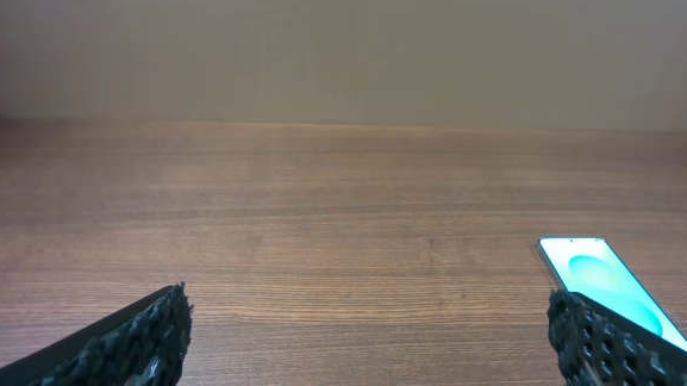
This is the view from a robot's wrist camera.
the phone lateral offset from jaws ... right: 191 millimetres
